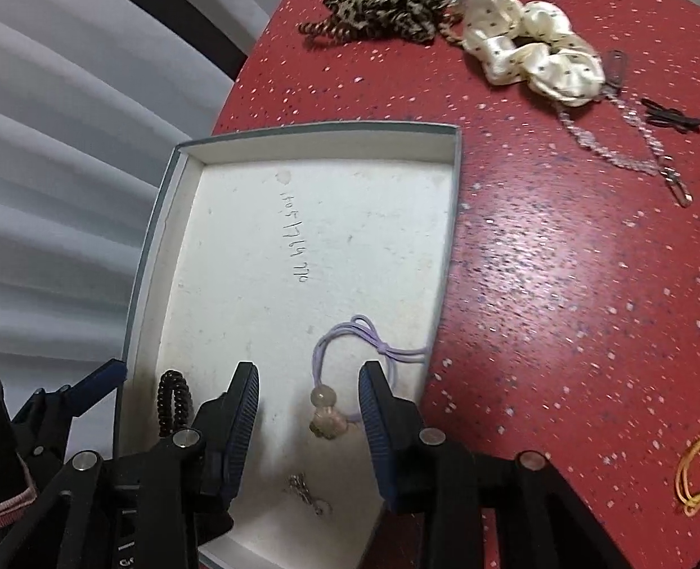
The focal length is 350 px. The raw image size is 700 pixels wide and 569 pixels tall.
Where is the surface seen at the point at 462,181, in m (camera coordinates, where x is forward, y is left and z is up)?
(0.183, -0.065, 0.057)

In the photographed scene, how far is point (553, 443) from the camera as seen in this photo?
0.466 ft

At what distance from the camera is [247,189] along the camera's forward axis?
0.234 m

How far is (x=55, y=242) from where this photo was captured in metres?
0.268

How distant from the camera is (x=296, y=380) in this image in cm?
19.5

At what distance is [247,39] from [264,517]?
65.2 cm

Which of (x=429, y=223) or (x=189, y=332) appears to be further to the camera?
(x=189, y=332)

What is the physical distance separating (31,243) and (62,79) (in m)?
0.182

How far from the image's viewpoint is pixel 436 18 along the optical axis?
7.54 inches

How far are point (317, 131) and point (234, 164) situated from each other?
8.9 centimetres

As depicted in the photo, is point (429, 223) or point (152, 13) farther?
point (152, 13)

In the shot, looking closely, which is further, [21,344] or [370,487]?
[21,344]

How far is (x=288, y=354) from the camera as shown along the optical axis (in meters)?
0.199

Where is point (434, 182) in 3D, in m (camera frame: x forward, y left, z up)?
(0.186, -0.048, 0.057)

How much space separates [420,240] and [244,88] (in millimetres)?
214

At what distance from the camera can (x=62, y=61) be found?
206mm

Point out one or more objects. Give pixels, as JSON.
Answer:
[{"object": "lilac beaded hair tie", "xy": [345, 380]}]

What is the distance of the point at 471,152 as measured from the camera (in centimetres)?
18.4
